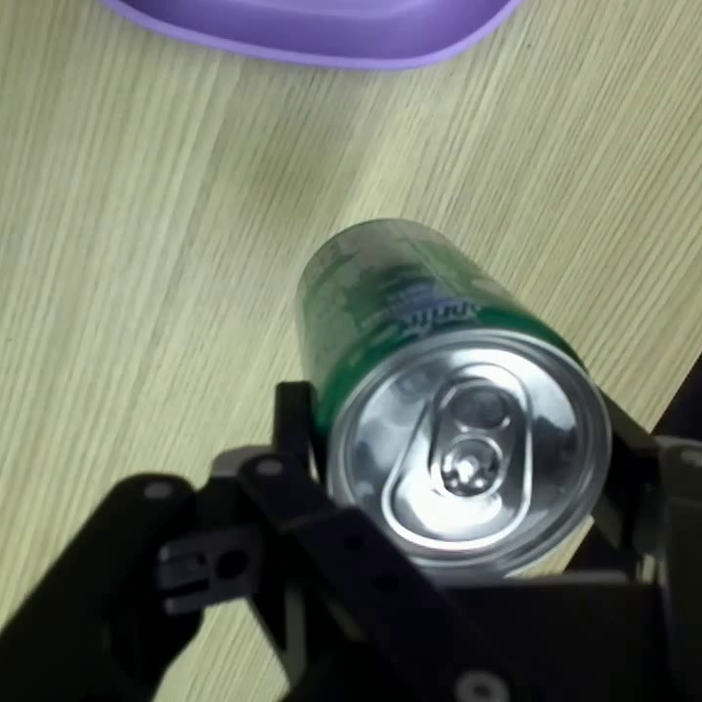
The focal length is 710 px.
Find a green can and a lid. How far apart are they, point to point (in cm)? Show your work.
Green can: pixel (459, 408), depth ≈ 13.6 cm
Lid: pixel (468, 447), depth ≈ 13.8 cm
Gap across the image ≈ 0.8 cm
Depth gap = 13.8 − 13.6 = 0.2 cm
Total distance = √(gap across the image² + depth gap²) = √(0.8² + 0.2²) = 0.8 cm
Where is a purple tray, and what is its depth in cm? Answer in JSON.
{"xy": [372, 35], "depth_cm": 26.3}
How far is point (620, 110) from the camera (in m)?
0.308
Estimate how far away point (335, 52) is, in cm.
25.4
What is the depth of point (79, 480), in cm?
33.9
